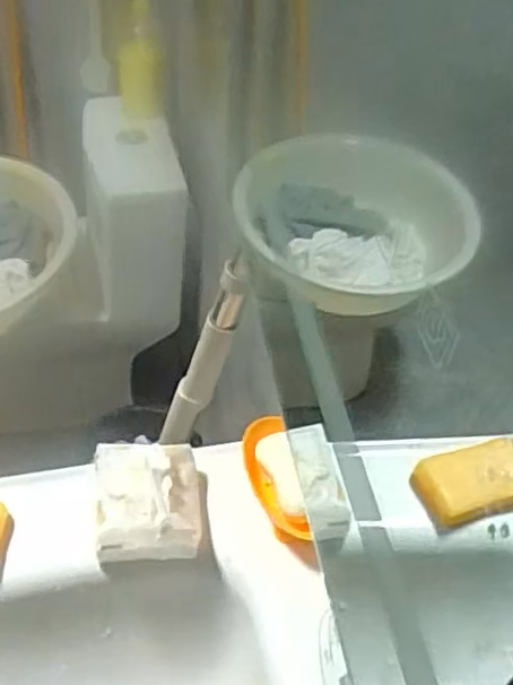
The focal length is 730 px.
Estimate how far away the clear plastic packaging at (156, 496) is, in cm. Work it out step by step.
Edge pixels: (149, 444), (149, 560)
True size ≈ 10.4 cm
Size in pixels = 560 - 444 = 116 px
Depth = focal length * true size / size in pixels = 730 * 10.4 / 116 = 65.4 cm
